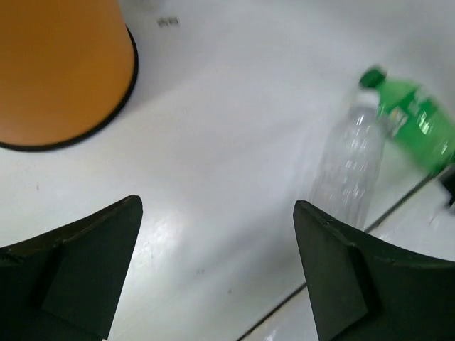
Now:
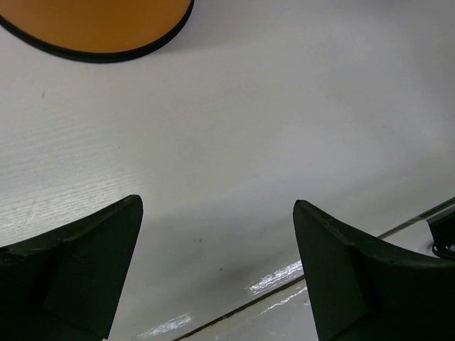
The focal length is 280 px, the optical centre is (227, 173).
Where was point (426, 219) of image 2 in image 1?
[436, 179]
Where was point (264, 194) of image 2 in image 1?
[251, 207]
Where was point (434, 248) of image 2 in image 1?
[453, 204]
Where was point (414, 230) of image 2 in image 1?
[425, 192]
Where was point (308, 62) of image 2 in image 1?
[259, 68]
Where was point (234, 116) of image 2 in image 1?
[203, 146]
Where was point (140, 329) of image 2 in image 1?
out of view
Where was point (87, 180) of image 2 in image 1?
hidden
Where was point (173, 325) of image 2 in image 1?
out of view
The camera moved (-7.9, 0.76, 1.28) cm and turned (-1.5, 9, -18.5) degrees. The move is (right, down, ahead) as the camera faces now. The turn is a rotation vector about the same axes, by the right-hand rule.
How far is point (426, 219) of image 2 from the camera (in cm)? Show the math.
Same point in image 1: (436, 179)
Lens distortion: small
Without the rotation = (436, 179) rotated by (1.5, -9, 18.5) degrees = (364, 225)
Shift in x = 364 - 426 = -62 px
Pixels from centre = 364 - 227 = 137 px
Depth = (focal length · move right - pixels from centre · move ahead) / shift = (280 · (-7.9) - 137 · 1.28) / (-62) = (-2212 - 175.36) / (-62) = -2387.36 / (-62) = 38.5 cm
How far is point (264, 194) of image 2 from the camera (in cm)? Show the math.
Same point in image 1: (251, 207)
Lens distortion: small
Without the rotation = (251, 207) rotated by (1.5, -9, 18.5) degrees = (197, 199)
Shift in x = 197 - 264 = -67 px
Pixels from centre = 197 - 227 = -30 px
Depth = (focal length · move right - pixels from centre · move ahead) / shift = (280 · (-7.9) - (-30) · 1.28) / (-67) = (-2212 - (-38.4)) / (-67) = -2173.6 / (-67) = 32.4 cm
